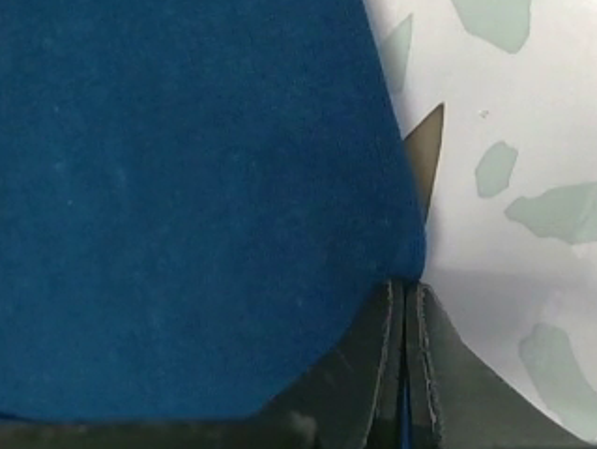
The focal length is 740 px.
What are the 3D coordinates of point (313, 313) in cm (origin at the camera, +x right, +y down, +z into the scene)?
(0.3, 1.8, 15.2)

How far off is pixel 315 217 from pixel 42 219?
5.6 centimetres

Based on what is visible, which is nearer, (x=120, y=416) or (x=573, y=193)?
(x=573, y=193)

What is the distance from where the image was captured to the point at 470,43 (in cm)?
12.7

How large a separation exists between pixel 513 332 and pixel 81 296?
90 mm

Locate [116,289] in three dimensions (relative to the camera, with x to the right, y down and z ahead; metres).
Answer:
(-0.037, 0.013, 0.159)

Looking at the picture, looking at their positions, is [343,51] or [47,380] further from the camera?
[47,380]

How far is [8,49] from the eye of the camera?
144mm

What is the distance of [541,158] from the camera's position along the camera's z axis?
133 mm

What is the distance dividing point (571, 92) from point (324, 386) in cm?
7.2

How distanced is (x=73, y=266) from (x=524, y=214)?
0.302 feet

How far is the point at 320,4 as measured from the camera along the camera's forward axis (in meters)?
0.128

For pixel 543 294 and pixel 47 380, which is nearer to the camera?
pixel 543 294

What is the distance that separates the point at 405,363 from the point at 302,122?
0.053 metres

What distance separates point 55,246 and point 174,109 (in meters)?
0.040

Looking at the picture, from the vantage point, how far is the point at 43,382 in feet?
0.564

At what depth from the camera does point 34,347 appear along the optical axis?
0.554ft

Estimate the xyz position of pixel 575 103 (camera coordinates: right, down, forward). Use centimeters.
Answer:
(5.0, -2.2, 12.7)

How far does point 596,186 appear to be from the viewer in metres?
0.132

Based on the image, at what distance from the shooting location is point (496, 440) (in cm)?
7.4

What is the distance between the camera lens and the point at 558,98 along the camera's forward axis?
127 millimetres
